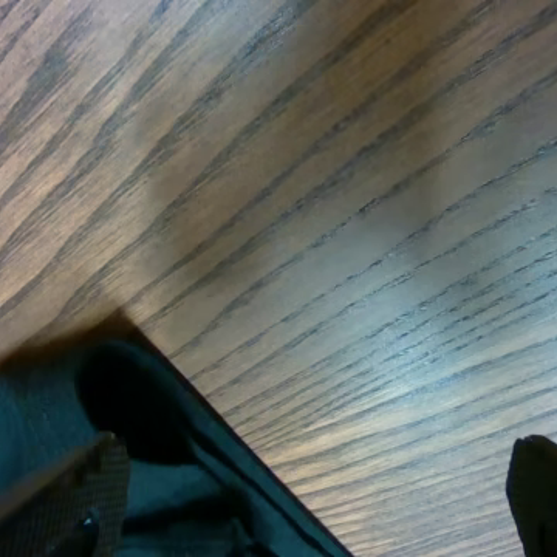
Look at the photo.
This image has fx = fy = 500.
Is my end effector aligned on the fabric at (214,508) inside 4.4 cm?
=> no
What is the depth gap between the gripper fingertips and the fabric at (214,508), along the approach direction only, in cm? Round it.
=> 5 cm
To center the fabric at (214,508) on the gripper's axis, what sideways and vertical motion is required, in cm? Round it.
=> 4 cm left and 7 cm down
